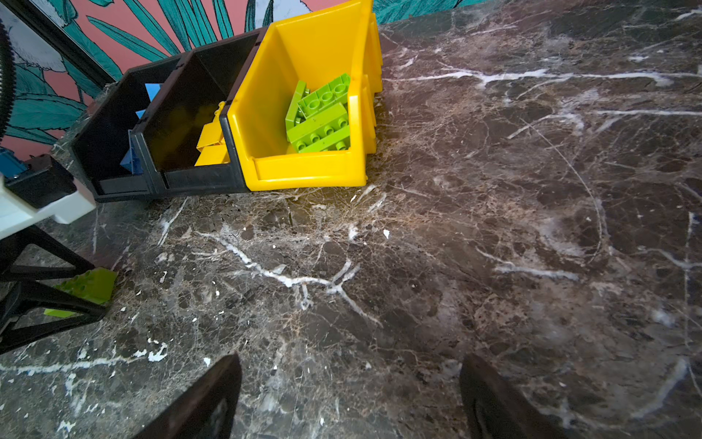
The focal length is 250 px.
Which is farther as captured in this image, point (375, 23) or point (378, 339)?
point (375, 23)

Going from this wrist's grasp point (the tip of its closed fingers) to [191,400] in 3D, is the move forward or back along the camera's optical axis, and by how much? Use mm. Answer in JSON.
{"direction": "back", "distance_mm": 24}

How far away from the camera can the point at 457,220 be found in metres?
0.20

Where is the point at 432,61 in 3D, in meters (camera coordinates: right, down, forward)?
(0.101, -0.187, 0.295)

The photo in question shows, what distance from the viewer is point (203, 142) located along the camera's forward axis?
0.29m

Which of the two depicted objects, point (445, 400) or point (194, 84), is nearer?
point (445, 400)

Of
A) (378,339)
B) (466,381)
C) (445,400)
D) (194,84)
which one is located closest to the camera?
(466,381)

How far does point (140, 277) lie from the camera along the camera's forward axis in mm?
275

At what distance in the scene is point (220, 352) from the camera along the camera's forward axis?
8.19 inches

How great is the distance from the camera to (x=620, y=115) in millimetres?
200

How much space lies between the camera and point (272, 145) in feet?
0.86

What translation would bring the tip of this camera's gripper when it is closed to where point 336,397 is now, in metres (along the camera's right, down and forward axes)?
(-0.007, 0.059, 0.075)

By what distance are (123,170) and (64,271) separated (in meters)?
0.14

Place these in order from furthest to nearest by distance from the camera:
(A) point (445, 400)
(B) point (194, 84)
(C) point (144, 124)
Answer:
(B) point (194, 84)
(C) point (144, 124)
(A) point (445, 400)

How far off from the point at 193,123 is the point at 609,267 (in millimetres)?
424

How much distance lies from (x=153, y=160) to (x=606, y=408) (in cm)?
40.7

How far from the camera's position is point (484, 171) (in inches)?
8.35

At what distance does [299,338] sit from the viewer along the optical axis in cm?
19.4

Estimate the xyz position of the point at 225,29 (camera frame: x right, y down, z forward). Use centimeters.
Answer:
(-23.6, -35.5, 46.8)

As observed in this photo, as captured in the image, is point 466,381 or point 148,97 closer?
point 466,381

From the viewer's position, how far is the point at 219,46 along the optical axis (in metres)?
0.30

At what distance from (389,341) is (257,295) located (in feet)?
0.40

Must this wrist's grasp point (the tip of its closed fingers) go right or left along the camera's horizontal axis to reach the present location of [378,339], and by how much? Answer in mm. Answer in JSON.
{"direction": "right", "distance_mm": 22}

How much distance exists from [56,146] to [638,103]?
90.8 cm

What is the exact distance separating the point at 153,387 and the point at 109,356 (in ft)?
0.24

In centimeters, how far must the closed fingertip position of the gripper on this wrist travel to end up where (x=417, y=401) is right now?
9.2

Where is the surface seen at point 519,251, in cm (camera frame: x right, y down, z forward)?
(12.3, 1.6, 17.7)
